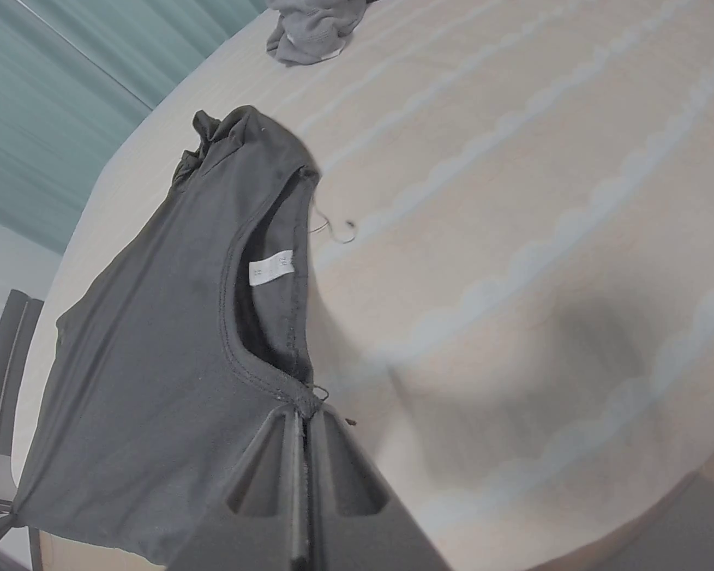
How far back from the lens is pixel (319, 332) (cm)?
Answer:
16.1 centimeters
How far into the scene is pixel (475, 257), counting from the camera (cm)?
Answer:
14.2 centimeters
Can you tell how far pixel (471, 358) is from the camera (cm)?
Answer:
12.6 centimeters
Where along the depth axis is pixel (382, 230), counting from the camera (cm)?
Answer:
17.0 centimeters
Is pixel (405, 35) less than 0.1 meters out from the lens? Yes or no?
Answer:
No
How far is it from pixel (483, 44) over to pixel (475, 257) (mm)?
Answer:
210 millimeters
